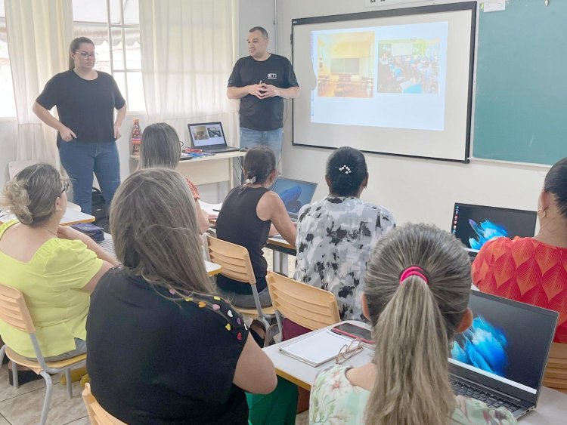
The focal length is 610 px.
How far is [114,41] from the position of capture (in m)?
5.46

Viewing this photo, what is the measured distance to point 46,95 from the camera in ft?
15.1

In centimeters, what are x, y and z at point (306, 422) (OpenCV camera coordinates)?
(10, 91, 263)

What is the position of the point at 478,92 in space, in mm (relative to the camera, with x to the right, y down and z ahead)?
(1561, -964, 4863)

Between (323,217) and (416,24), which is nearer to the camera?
(323,217)

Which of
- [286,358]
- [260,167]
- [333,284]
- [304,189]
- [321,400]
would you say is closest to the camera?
[321,400]

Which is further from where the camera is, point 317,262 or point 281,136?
point 281,136

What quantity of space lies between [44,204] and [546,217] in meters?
1.77

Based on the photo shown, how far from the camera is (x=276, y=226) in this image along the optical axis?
3037mm

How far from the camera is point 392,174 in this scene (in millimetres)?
5684

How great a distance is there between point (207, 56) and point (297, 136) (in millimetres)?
1267

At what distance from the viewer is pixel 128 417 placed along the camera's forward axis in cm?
140

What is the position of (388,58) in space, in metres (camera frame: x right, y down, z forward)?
(0.95, -1.39, 5.48)

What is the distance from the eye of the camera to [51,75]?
16.3ft

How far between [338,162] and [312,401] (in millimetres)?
1409

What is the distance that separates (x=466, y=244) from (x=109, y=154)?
3137mm

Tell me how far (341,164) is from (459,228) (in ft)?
2.08

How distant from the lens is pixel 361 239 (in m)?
2.37

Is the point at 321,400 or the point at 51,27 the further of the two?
the point at 51,27

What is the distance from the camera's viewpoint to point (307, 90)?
6336 mm

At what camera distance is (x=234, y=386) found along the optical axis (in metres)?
1.47

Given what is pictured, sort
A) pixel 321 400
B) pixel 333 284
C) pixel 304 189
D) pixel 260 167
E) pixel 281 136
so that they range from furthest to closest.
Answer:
pixel 281 136, pixel 304 189, pixel 260 167, pixel 333 284, pixel 321 400

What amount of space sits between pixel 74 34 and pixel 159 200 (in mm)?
4235
